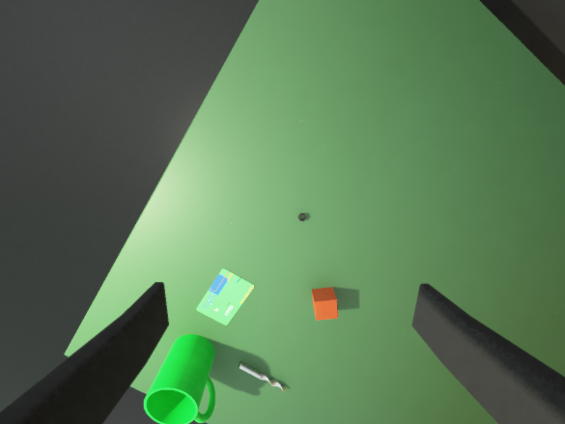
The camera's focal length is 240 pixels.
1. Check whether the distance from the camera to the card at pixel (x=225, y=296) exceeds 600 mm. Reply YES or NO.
NO
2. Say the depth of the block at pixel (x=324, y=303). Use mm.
approx. 330 mm
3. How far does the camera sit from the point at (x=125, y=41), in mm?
approx. 1017 mm
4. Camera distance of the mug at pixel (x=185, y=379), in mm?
approx. 312 mm
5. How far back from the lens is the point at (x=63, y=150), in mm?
approx. 1138 mm
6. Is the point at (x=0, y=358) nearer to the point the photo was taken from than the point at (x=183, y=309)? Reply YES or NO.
NO
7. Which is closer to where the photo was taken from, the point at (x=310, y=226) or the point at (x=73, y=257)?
the point at (x=310, y=226)
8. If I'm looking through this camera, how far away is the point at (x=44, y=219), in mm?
approx. 1235 mm
